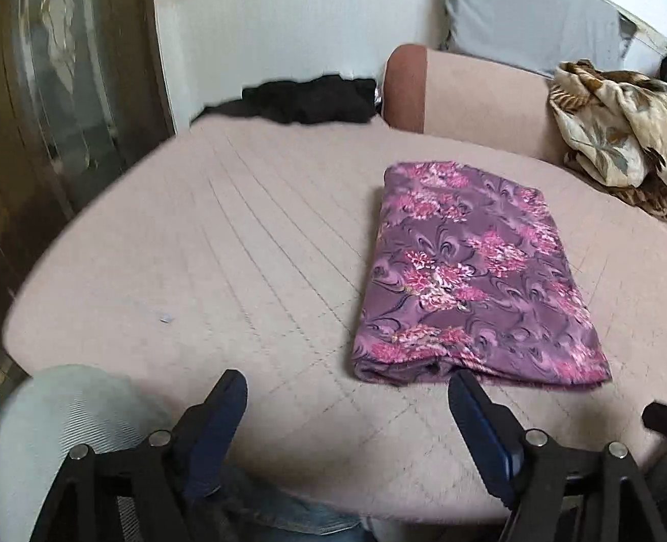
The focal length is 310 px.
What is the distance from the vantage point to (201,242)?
1.134ft

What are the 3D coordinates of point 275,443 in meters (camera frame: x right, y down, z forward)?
(-0.041, 0.117, 0.189)

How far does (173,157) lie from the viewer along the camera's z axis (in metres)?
0.557

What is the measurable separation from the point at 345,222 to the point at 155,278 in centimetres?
22.8

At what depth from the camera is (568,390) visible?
197 millimetres

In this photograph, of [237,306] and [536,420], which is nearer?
[536,420]

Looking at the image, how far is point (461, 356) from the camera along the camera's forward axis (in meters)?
0.196

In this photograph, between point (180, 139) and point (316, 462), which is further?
point (180, 139)

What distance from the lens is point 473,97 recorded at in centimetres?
59.5

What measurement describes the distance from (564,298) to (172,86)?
129.2 cm

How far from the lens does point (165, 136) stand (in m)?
0.998

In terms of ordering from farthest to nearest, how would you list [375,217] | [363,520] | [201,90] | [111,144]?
[201,90], [111,144], [375,217], [363,520]

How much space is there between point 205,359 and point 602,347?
1.234ft

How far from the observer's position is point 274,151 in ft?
1.747

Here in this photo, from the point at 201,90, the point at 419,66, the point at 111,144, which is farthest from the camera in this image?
the point at 201,90

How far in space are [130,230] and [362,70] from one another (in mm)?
815

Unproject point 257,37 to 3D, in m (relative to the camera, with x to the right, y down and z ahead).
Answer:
(-0.261, -0.779, 0.811)

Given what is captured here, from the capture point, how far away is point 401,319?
225mm

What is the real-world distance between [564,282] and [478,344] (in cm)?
14.6

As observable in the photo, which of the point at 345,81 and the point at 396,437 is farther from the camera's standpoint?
the point at 345,81

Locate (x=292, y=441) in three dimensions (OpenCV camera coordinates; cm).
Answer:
(-2.9, 11.5, 19.0)

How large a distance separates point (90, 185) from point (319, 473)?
1004mm

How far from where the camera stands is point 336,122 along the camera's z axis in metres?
0.636
